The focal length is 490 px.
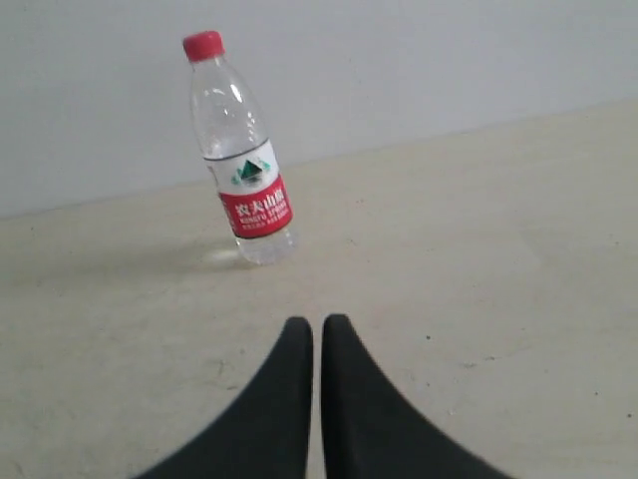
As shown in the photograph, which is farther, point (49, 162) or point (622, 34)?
point (49, 162)

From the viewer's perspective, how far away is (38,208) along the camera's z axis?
30.52 inches

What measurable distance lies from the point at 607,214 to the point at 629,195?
0.037m

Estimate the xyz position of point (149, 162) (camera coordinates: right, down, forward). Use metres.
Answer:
(-0.243, -0.082, 0.714)

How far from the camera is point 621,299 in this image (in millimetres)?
352

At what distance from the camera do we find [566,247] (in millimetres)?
412

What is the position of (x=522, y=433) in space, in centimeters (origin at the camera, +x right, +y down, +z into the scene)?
(11.8, 12.4, 28.6)

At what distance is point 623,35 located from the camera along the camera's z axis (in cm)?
57.1

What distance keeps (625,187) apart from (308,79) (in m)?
0.373

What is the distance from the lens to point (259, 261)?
496mm

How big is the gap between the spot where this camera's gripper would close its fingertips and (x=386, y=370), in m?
0.245

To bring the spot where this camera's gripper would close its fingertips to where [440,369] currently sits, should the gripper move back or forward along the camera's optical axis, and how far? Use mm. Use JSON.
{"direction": "forward", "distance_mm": 217}

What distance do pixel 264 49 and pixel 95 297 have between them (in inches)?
13.83

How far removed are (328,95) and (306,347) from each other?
1.873 feet

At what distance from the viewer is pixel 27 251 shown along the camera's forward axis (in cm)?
66.6

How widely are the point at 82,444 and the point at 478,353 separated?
29.0 centimetres

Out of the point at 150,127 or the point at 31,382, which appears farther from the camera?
the point at 150,127

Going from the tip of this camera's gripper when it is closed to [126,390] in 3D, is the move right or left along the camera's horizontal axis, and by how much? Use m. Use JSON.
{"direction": "left", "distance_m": 0.151}

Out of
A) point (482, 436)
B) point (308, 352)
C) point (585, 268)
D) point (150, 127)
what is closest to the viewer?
point (308, 352)

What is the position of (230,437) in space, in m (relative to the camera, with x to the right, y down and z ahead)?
(-0.012, 0.030, 0.068)

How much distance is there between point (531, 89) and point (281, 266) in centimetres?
38.7

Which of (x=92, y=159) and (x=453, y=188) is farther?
(x=92, y=159)

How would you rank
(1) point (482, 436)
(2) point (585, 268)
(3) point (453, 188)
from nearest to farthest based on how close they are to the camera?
(1) point (482, 436)
(2) point (585, 268)
(3) point (453, 188)

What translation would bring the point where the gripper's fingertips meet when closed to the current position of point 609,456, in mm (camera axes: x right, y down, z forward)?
(156, 95, 143)

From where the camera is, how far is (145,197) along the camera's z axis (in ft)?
2.400

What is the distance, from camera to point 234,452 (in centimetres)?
6.4

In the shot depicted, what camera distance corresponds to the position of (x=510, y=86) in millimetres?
613
